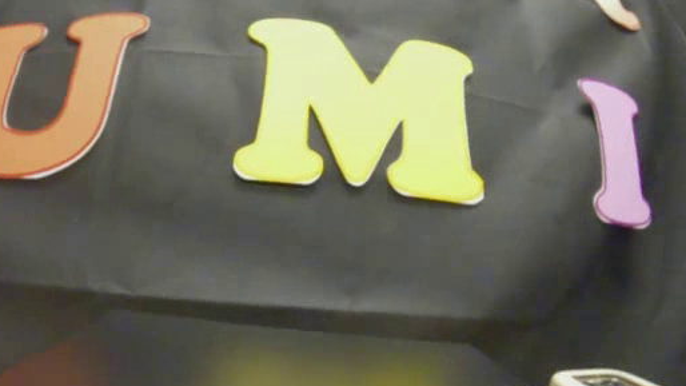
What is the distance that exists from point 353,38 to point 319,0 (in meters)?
0.107

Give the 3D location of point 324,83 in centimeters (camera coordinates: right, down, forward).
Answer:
(-2.2, -20.1, 66.5)

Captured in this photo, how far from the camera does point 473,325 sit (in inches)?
24.95

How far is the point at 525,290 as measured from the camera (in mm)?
664

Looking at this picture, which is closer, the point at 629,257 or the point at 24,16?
the point at 24,16

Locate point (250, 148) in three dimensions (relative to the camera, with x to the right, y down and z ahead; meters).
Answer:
(-0.133, -0.077, 0.621)

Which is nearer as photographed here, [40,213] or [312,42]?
[40,213]

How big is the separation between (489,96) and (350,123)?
0.878 ft

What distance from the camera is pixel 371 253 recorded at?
626mm

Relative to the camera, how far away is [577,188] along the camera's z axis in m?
0.711

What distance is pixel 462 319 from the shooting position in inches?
24.84

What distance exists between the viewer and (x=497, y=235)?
0.668m

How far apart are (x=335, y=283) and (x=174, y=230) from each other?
248 mm

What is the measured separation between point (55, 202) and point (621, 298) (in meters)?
1.030

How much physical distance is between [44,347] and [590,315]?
3.116ft

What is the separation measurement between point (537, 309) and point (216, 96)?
65.3cm

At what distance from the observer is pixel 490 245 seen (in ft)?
2.175

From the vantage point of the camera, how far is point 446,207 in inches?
26.01

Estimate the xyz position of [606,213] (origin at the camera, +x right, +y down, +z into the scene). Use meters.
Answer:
(0.507, 0.010, 0.708)

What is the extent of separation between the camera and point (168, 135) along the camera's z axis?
59.8 cm

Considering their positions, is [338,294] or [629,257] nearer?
[338,294]
